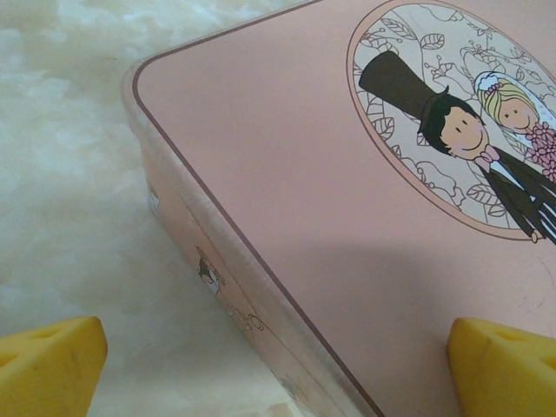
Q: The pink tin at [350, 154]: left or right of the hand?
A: right
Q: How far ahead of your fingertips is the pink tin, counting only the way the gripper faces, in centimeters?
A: 4.1 centimetres
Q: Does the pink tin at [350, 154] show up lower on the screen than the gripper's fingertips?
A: no
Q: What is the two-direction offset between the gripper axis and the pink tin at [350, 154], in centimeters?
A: right: 2.5 centimetres, up: 3.9 centimetres
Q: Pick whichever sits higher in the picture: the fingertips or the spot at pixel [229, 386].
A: the fingertips
